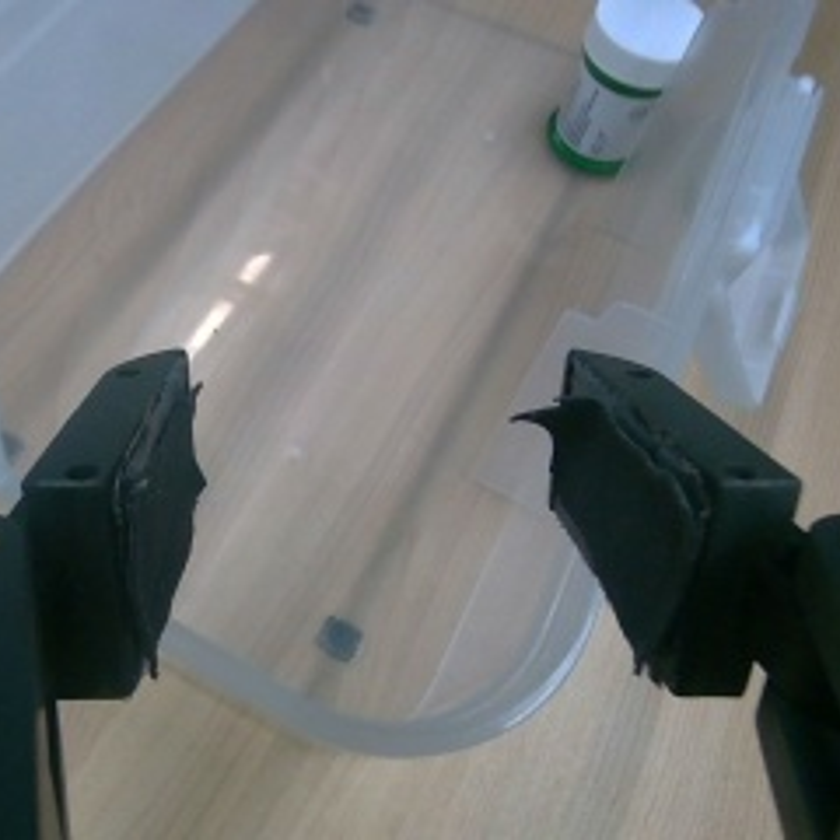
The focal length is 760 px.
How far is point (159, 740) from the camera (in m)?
0.20
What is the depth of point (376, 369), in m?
0.26
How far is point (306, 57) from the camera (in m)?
0.33
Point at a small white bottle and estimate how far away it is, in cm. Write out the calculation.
Location: (638, 36)
Endpoints: (586, 60), (658, 96)
Size in pixels = sqrt((658 - 586)**2 + (96 - 60)**2) = 80 px
Real size ~ 2.8 cm
Distance from the camera = focal length * real size / size in pixels = 760 * 2.8 / 80 = 26.6 cm
